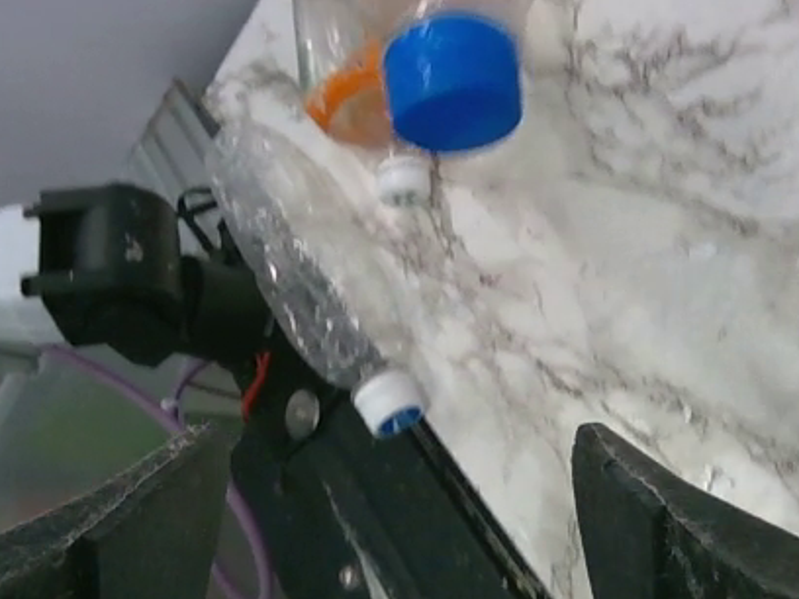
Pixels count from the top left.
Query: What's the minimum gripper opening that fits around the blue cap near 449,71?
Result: Best guess: 2.8 cm.
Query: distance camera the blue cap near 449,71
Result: 15.7 cm.
